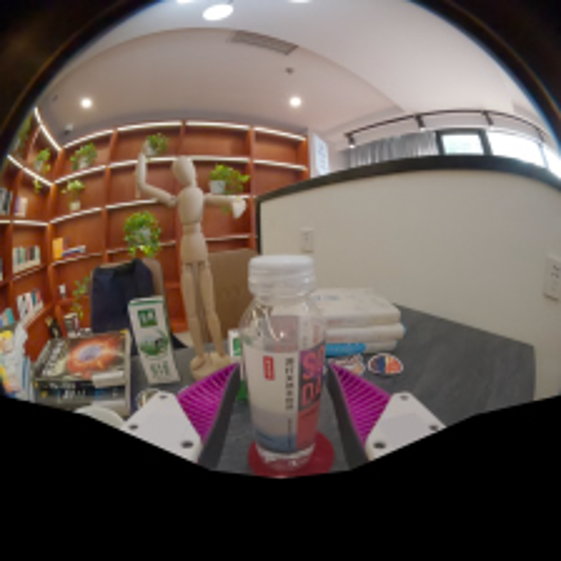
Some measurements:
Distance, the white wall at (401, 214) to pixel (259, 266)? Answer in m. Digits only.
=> 0.577
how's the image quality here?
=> a bit soft, with strong fisheye distortion
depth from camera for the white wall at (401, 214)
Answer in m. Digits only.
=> 0.535
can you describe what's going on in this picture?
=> a gripper with purple ridged fingers is positioned around a clear plastic bottle on a dark grey table. a wooden mannequin, some books and a few packages sit on the table too. behind it there are wooden shelves with plants and books, plus a white partition on the right.
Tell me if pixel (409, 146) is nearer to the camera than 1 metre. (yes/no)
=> no
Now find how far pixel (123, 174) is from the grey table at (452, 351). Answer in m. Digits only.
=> 2.740
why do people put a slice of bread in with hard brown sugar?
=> the sugar soaks up moisture from the bread and softens again.
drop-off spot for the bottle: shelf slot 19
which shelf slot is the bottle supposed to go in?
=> slot 19
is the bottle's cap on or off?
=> it's on
